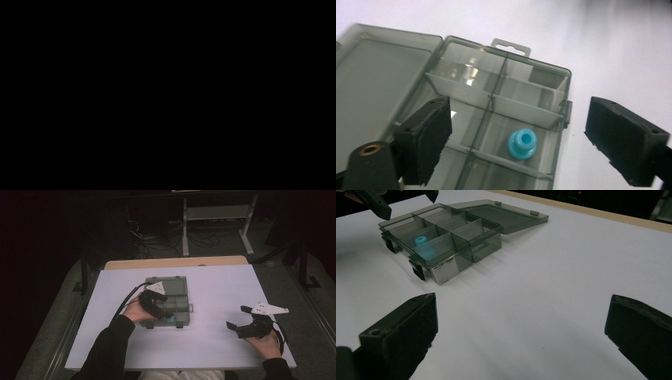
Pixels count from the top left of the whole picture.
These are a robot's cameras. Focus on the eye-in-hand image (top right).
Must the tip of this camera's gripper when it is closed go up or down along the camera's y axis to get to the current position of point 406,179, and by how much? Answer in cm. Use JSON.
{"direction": "down", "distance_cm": 2.5}

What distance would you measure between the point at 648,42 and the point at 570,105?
194 mm

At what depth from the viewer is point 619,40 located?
0.246 meters

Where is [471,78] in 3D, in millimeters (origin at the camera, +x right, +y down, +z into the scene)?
(-38, -19, 204)

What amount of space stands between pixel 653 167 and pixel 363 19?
33.6cm

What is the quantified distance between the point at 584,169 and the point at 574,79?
0.103 m

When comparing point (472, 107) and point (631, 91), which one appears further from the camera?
point (631, 91)

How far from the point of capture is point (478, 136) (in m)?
0.166

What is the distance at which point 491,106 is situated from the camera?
16.5 cm

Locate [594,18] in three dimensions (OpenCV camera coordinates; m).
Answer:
(0.140, -0.118, 0.264)

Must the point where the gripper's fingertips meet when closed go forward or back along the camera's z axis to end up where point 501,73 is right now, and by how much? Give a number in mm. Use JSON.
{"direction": "forward", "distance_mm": 56}

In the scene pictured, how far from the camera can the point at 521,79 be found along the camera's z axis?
0.670ft

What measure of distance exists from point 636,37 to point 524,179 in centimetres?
25.7

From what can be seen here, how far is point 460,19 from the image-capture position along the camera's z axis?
0.817 ft

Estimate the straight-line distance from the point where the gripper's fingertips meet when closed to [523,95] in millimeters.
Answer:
85

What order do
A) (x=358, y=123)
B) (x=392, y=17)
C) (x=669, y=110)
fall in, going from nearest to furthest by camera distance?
(x=358, y=123), (x=669, y=110), (x=392, y=17)

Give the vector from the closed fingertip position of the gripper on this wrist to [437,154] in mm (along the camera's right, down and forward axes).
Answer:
(-41, 21, -32)

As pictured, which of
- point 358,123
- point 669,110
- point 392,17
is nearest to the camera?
point 358,123

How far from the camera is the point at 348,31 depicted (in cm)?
21.8

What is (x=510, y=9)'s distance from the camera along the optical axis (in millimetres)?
263

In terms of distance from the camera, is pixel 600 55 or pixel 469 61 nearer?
pixel 469 61

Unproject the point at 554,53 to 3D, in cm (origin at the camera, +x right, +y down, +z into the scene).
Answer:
(6.7, -5.5, 22.9)

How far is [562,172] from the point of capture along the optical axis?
166mm

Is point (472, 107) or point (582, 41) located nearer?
point (472, 107)

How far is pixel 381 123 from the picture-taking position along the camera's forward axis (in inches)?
6.84

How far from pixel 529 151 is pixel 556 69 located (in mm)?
82
